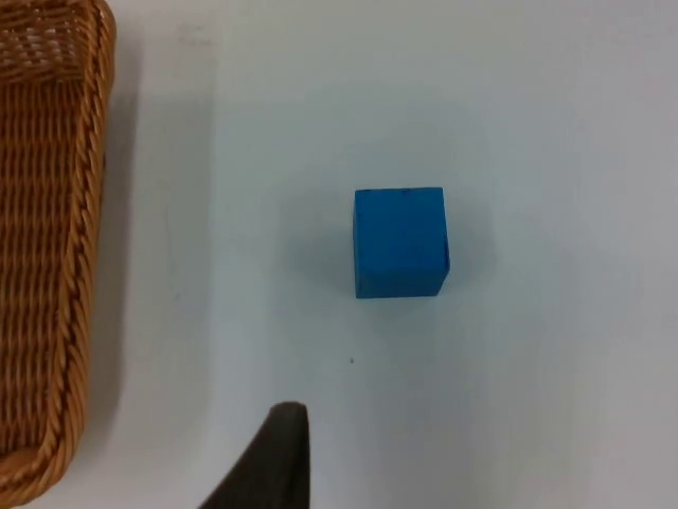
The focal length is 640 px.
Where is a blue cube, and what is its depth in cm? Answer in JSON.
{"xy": [400, 243], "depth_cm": 34.8}
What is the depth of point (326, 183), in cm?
42.0
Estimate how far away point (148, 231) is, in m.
0.407
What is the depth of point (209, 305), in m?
0.390
